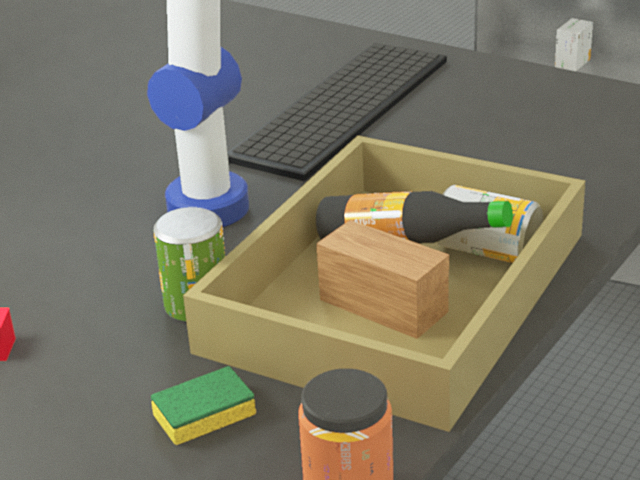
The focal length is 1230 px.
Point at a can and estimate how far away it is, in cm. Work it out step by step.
Location: (186, 253)
Edge pixels: (159, 268), (221, 260)
Size in the image = √((221 − 159)² + (268 − 260)²) = 63 px
Actual size ≈ 6.7 cm
Distance from the camera = focal length × actual size / size in the image = 1230 × 6.7 / 63 = 130.8 cm
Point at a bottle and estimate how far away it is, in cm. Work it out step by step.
Location: (412, 214)
Edge pixels: (316, 217), (512, 217)
Size in the image = 512 − 316 = 196 px
Actual size ≈ 23.5 cm
Distance from the camera = focal length × actual size / size in the image = 1230 × 23.5 / 196 = 147.5 cm
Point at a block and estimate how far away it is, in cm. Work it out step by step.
Location: (383, 278)
Edge pixels: (317, 256), (447, 302)
Size in the image = √((447 − 317)² + (302 − 256)²) = 138 px
Actual size ≈ 15.1 cm
Distance from the camera = focal length × actual size / size in the image = 1230 × 15.1 / 138 = 134.6 cm
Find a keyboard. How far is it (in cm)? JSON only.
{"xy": [335, 111], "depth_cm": 176.9}
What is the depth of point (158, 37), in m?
2.09
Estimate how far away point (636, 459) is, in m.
2.05
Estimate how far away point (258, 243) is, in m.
1.37
